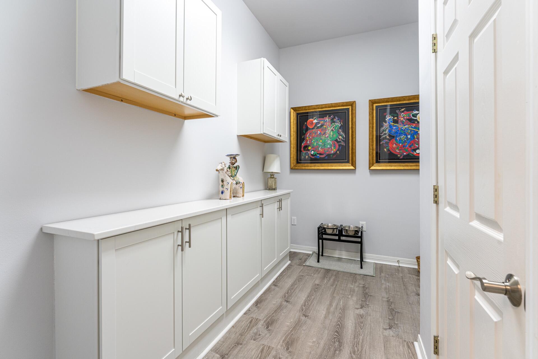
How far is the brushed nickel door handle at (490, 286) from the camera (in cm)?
57.1
